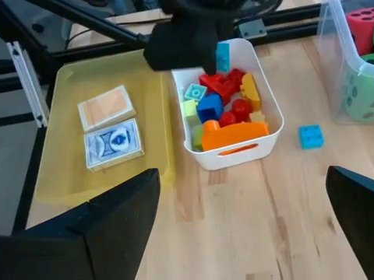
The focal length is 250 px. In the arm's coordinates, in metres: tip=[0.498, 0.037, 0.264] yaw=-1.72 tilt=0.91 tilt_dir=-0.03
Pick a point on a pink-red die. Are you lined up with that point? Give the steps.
Pink-red die: at (367, 24)
Spot straight below the gripper: (262, 255)
Error right in the picture ≈ 0.184 m
Error up in the picture ≈ 0.314 m
Picture right, in the arm's axes = (cos(yaw), sin(yaw)) = (cos(-1.72), sin(-1.72)) = (-0.149, -0.989)
Picture up, in the arm's axes = (-sin(yaw), cos(yaw)) = (0.989, -0.149)
Move = error right × picture right + error up × picture up = 0.184 × (-0.149, -0.989) + 0.314 × (0.989, -0.149) = (0.283, -0.229) m
Goal = tip + move = (0.498, 0.037) + (0.283, -0.229) = (0.781, -0.192) m
Distance to move = √(0.283² + (-0.229)²) = 0.364 m
Lined up (within 0.02 m)? 0.364 ≥ 0.02, so no
